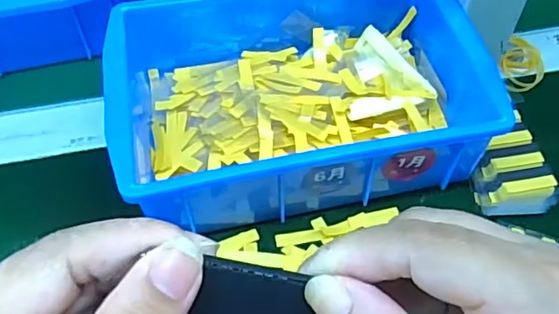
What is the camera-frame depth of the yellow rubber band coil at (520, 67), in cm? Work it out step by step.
Edge pixels: (517, 34), (517, 93)
Actual size parallel to the image plane ≈ 4.1 cm
Apparent size = 93 − 34 = 59 px
Focal length ≈ 550 px
Distance = focal length × actual size ÷ apparent size = 550 × 4.1 ÷ 59 = 38.2 cm
